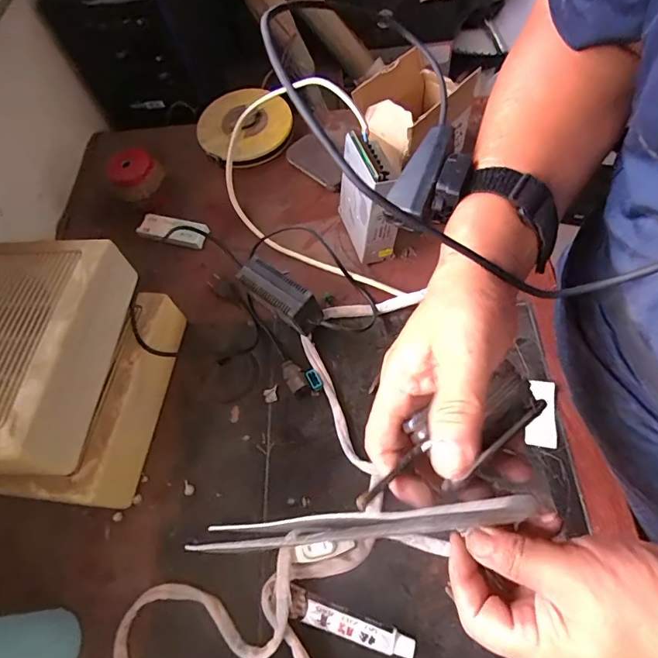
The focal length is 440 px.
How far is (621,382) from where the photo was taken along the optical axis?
27.7 cm

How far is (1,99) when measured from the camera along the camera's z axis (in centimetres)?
54.7

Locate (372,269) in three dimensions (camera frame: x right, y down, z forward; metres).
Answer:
(0.056, -0.078, 0.559)

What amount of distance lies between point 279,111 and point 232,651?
66.1cm

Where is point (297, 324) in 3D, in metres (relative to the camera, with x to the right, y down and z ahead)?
(-0.034, -0.007, 0.493)

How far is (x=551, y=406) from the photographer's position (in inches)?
18.62

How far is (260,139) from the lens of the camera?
0.65 meters

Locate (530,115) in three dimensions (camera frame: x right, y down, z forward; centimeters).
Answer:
(12.8, -13.7, 27.0)

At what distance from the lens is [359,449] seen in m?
0.47

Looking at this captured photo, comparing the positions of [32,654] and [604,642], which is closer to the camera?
[604,642]

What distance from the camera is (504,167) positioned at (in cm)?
26.7

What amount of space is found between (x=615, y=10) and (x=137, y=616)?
58.1cm

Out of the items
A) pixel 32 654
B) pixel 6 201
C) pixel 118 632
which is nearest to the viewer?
pixel 32 654

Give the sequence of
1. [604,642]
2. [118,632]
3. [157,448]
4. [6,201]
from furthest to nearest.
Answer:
[6,201] > [157,448] > [118,632] > [604,642]

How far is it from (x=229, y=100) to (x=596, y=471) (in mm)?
697

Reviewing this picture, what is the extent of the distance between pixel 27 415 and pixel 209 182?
431mm

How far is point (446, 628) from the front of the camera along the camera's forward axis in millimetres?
398

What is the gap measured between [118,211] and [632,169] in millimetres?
685

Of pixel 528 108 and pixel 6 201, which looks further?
pixel 6 201

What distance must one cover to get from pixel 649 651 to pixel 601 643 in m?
0.02

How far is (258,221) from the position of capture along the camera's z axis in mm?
613

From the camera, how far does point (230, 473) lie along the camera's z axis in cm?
47.7

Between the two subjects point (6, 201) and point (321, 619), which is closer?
point (321, 619)
